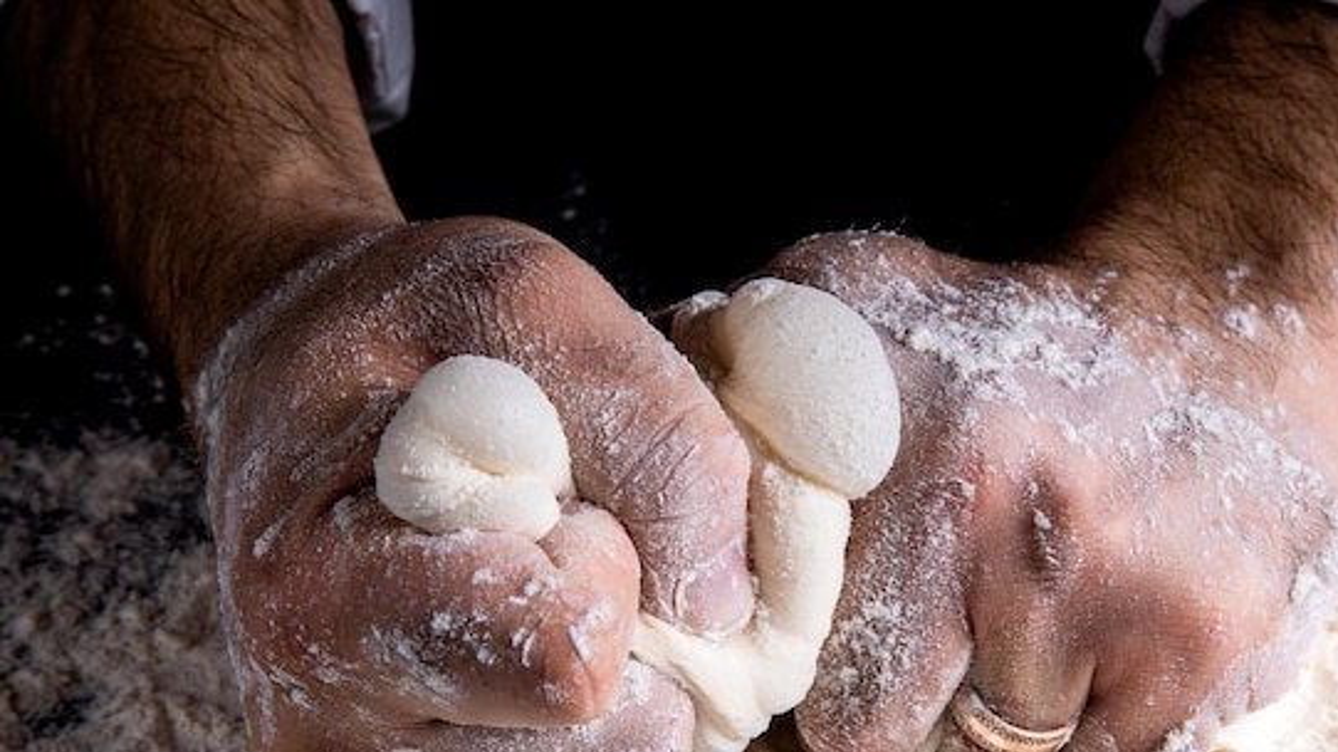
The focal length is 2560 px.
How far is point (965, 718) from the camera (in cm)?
48.3
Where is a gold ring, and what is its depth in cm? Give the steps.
Location: (1005, 730)
Edge pixels: (953, 711), (1057, 750)
Size in pixels = √((1057 - 953)² + (750 - 711)²) = 111 px
Physical size ≈ 2.1 cm
Distance = focal length × physical size / size in pixels = 2560 × 2.1 / 111 = 48.4 cm
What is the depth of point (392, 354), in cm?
43.9
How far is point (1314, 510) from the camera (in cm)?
49.4
